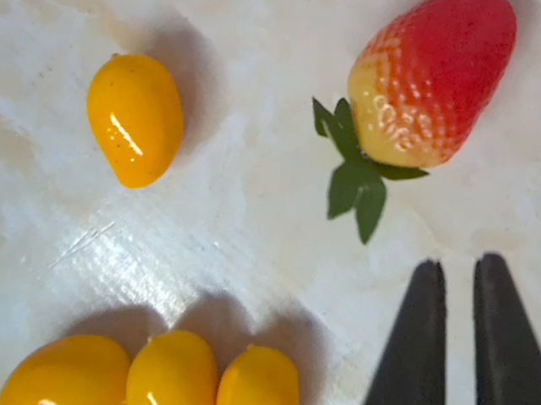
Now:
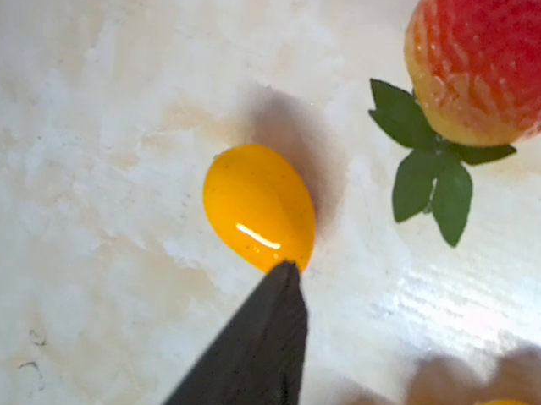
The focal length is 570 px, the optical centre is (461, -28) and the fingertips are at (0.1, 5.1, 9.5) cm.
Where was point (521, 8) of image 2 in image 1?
[457, 79]
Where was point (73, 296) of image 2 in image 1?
out of view
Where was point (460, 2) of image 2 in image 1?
[422, 55]
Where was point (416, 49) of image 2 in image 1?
[376, 78]
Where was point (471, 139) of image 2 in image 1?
[397, 159]
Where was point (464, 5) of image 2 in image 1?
[425, 59]
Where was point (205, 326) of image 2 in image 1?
[3, 191]
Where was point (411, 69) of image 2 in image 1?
[354, 85]
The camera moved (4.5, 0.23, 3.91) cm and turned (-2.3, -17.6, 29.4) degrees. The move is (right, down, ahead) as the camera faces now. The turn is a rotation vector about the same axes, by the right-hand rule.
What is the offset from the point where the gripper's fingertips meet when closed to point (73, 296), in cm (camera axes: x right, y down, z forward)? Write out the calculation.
In image 1: out of view, so can't triangulate
Depth by eye ≈ 21.7 cm
Right of the camera ≈ -14.8 cm
Down from the camera ≈ 11.5 cm
From the fingertips = (right, down, depth) − fingertips = (-14.8, 11.5, 21.7) − (0.1, 5.1, 9.5) = (-14.9, 6.4, 12.2) cm
Between the fingers? no
